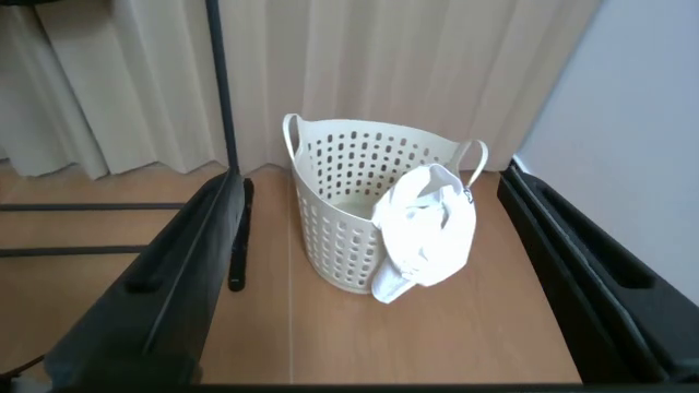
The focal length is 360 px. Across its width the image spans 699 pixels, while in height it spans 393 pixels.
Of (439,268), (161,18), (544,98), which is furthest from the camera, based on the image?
(544,98)

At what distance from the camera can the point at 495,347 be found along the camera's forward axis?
2.910ft

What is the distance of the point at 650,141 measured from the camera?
0.85 metres

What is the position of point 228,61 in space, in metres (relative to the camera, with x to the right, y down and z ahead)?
(-0.323, -0.375, 0.944)

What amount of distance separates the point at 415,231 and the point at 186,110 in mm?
809

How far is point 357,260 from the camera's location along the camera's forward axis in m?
0.79

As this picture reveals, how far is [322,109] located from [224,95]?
42.2 centimetres

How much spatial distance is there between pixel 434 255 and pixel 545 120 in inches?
31.94

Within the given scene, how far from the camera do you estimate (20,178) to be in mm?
1110

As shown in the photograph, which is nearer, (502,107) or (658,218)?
(658,218)

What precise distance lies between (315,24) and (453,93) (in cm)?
49.7

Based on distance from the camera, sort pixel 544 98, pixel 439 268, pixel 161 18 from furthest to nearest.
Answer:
pixel 544 98
pixel 161 18
pixel 439 268

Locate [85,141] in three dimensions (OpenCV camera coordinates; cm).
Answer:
(-78.6, -17.4, 103.2)

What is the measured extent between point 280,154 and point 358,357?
0.73m

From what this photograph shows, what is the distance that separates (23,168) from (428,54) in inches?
50.56

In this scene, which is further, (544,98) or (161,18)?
(544,98)

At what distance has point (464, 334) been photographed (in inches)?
35.52

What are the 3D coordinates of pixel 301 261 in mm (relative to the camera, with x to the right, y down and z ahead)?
(-132, 180, 1012)

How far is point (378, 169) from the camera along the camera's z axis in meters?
1.07

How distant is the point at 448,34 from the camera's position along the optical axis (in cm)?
99.0

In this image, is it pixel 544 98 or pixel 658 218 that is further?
pixel 544 98

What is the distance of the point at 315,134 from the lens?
0.92 m

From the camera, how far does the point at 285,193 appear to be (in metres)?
1.22
